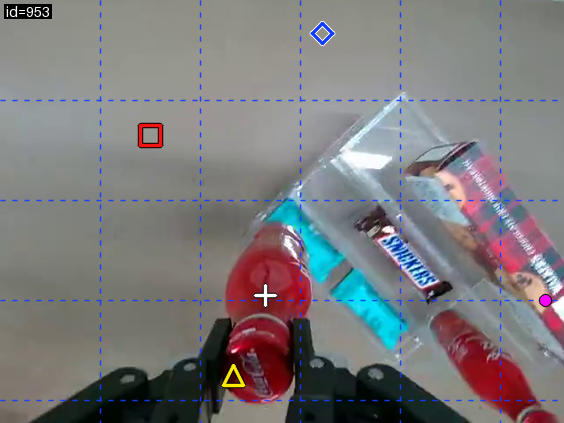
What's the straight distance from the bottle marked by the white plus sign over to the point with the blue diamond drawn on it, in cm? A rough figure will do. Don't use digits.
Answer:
forty-two centimetres
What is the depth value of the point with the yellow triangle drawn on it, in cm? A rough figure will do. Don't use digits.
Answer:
thirteen centimetres
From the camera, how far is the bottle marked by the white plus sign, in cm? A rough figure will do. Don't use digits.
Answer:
sixteen centimetres
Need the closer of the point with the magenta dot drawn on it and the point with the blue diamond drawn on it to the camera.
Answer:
the point with the magenta dot drawn on it
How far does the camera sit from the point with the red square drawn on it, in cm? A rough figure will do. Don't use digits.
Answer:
fifty centimetres
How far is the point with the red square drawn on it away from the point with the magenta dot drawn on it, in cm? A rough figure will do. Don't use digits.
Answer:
fifty centimetres
